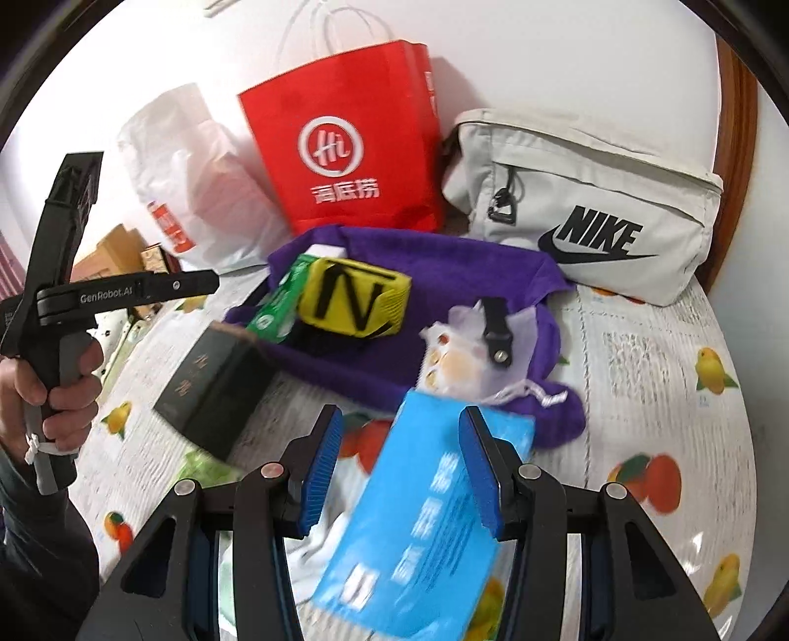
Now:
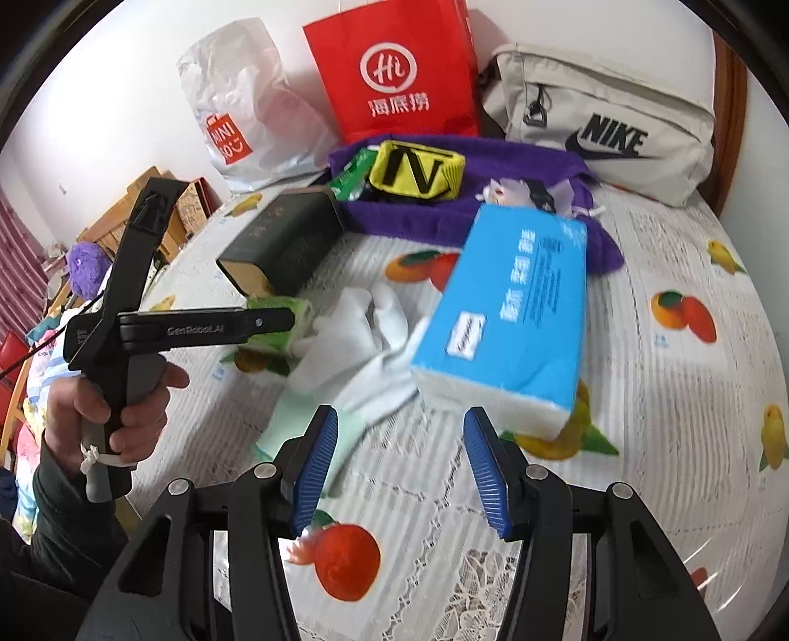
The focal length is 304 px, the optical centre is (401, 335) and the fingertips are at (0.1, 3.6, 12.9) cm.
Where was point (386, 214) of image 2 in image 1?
[312, 370]
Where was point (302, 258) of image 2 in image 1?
[229, 418]
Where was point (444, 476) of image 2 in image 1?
out of view
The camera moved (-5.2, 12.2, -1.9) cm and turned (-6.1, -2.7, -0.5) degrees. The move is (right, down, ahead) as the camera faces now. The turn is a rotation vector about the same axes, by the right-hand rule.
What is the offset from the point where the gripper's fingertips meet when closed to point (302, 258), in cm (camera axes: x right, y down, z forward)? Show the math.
Same point in image 1: (229, 418)
Lens distortion: too large to triangulate
Depth ~ 27.6 cm
Right of the camera ~ -9.5 cm
Down from the camera ~ -7.4 cm
From the fingertips = (right, down, depth) - fingertips = (-9.5, -7.4, 27.6) - (0.1, 3.6, 12.9) = (-9.6, -11.0, 14.7) cm
If I closed now, would that point be between the fingertips? no
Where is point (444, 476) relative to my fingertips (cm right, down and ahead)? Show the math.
Same point in image 1: out of view, so can't triangulate
Depth ~ 16.6 cm
Right of the camera ~ 2.6 cm
Down from the camera ~ 8.4 cm
From the fingertips = (right, down, depth) - fingertips = (2.6, 8.4, 16.6) - (0.1, 3.6, 12.9) = (2.5, 4.8, 3.7) cm
If I closed now, would that point be between the fingertips? no
